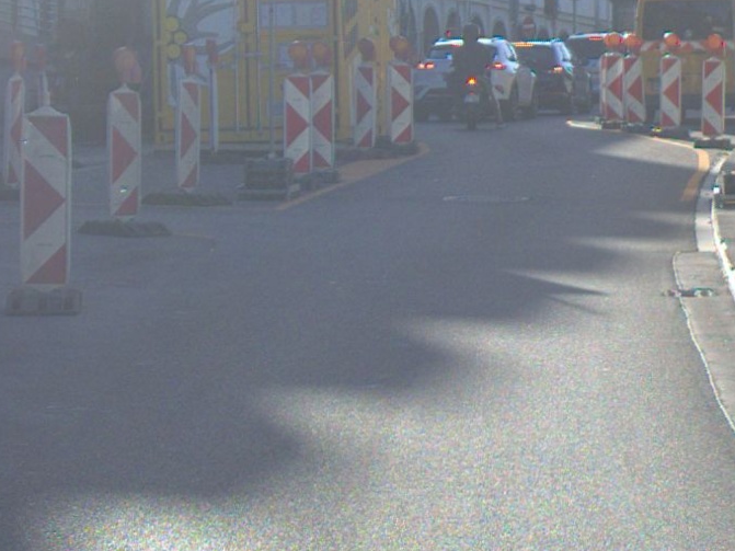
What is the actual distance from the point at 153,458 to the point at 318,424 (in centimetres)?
155

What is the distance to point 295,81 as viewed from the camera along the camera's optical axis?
48.2 metres

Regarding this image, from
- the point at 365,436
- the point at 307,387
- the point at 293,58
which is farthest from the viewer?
the point at 293,58

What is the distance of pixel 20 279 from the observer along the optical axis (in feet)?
81.9

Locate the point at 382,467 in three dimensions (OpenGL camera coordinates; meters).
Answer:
(0.06, -0.74, -14.67)

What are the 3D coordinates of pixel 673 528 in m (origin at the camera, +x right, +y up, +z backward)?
(1.06, -0.87, -13.03)

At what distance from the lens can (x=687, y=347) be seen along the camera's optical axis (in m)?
20.1

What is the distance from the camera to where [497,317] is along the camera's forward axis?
2216cm

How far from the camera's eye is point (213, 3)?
48.4 meters

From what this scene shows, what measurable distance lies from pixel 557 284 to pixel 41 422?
8.98 meters

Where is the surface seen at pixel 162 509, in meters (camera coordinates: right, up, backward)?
(-0.74, -0.84, -13.54)

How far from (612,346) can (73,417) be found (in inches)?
180

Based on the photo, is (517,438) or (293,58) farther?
(293,58)

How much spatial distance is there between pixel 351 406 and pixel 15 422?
1.57 meters

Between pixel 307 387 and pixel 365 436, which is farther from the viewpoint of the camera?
pixel 307 387

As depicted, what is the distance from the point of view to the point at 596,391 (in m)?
17.6

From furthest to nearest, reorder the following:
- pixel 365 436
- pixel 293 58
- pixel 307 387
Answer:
pixel 293 58, pixel 307 387, pixel 365 436

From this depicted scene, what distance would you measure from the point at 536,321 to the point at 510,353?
1.96 metres

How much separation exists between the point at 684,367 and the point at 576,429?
3.06 meters

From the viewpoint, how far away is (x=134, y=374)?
18.5m

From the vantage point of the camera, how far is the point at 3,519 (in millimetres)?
12994

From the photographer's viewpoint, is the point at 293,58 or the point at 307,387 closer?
the point at 307,387

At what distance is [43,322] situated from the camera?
2142 centimetres
